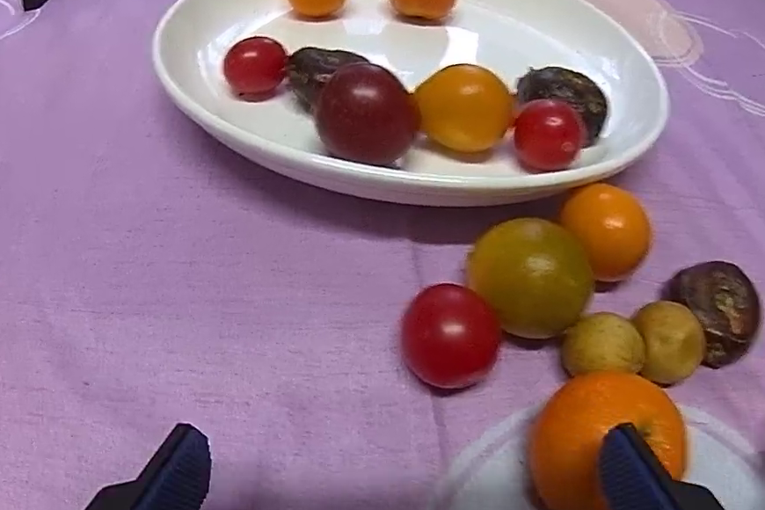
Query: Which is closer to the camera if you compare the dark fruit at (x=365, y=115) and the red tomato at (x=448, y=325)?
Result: the red tomato
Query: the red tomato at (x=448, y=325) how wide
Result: 0.029m
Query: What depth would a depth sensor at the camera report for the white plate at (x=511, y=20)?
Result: 0.311m
